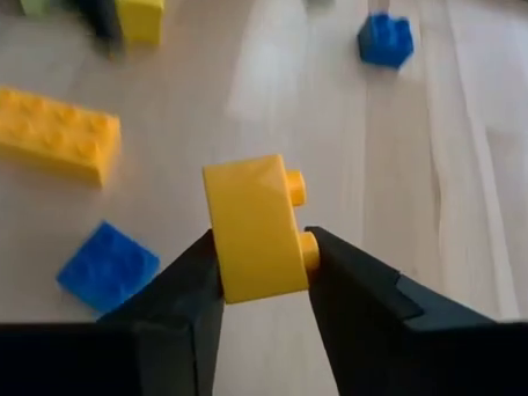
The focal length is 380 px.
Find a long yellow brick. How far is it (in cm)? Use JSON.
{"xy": [45, 134], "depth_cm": 18.0}
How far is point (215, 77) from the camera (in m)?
0.247
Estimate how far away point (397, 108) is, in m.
0.267
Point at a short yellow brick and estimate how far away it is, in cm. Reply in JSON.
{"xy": [258, 229], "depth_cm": 8.6}
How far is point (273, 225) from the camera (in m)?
0.086
